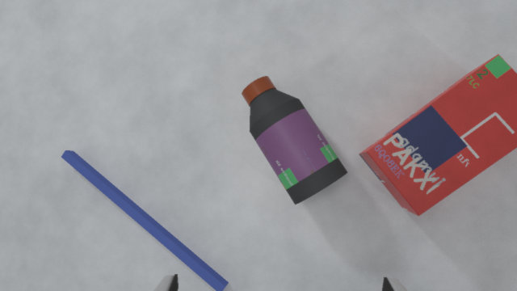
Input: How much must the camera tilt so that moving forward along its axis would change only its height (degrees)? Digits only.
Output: 11
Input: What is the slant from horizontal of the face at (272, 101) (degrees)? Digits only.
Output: 36
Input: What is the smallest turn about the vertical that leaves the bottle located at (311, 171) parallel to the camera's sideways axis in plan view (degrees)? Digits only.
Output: 58
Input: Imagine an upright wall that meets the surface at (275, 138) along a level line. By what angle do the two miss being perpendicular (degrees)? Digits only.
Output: 19
